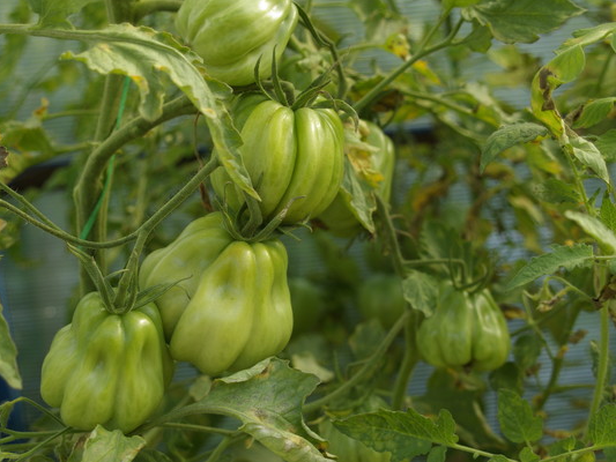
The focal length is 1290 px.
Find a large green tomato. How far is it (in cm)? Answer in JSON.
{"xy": [222, 297], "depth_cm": 77.3}
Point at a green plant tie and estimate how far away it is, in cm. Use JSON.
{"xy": [108, 170], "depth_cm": 88.2}
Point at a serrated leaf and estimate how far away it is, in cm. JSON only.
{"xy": [182, 74], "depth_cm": 70.2}
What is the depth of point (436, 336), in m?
0.96
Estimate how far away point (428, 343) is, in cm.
97.2
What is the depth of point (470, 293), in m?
0.97
